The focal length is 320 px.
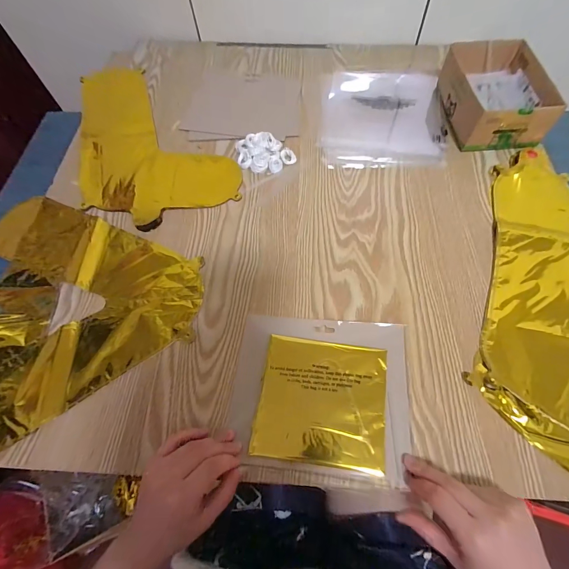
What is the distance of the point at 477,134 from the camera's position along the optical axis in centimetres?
48.4

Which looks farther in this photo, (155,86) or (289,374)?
(155,86)

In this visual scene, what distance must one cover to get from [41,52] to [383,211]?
952 mm

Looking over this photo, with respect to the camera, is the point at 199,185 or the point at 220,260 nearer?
the point at 220,260

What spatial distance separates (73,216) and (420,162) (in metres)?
0.546

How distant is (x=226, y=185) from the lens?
0.500 meters

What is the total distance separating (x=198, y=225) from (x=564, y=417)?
501 mm

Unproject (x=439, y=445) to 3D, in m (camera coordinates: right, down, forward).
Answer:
(0.161, 0.167, 0.322)

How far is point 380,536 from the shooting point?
0.418 m

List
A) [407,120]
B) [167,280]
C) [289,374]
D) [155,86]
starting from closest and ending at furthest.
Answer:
[289,374], [167,280], [407,120], [155,86]

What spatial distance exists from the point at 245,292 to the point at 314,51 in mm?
573

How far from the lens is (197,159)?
53.7 cm

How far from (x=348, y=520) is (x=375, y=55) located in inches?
33.87

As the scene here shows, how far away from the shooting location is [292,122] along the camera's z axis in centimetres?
57.0

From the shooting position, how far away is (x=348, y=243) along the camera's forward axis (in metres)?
0.444

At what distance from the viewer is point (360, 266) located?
0.425 metres

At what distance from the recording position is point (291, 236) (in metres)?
0.454

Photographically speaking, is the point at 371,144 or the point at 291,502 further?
the point at 371,144

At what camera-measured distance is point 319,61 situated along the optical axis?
0.651 meters

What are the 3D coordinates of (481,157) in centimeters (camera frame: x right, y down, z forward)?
(31.9, -20.4, 50.8)

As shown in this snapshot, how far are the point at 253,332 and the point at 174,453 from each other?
150 millimetres

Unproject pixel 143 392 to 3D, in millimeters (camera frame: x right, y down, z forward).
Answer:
(-161, 124, 364)

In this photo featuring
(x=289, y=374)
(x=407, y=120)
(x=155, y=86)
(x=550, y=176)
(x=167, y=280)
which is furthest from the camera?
(x=155, y=86)
